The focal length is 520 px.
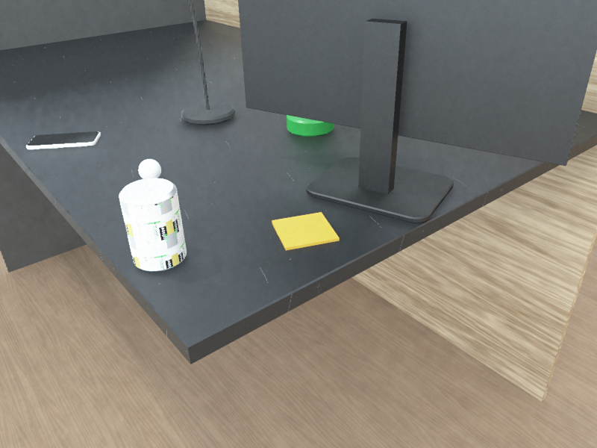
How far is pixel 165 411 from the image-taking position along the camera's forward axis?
1639 mm

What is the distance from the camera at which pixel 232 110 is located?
1245 mm

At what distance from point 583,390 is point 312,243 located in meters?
1.373

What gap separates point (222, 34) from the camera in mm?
2119

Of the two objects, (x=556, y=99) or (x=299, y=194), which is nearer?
(x=556, y=99)

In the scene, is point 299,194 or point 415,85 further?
point 299,194

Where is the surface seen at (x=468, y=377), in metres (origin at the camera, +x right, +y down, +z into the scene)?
(0.562, 0.508, 1.731)

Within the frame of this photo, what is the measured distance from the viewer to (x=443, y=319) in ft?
6.107

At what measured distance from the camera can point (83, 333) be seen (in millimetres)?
1957

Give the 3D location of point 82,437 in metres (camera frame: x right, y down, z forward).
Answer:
(-0.646, 0.639, 1.563)

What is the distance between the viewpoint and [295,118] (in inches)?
44.64

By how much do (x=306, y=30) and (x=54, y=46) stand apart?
1528 mm

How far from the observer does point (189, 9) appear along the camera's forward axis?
2.359 metres

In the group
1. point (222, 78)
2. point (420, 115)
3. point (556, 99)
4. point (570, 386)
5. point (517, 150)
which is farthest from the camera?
point (570, 386)

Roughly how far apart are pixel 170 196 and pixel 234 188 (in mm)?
259

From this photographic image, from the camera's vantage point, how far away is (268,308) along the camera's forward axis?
2.142ft

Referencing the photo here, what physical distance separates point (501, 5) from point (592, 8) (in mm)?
107
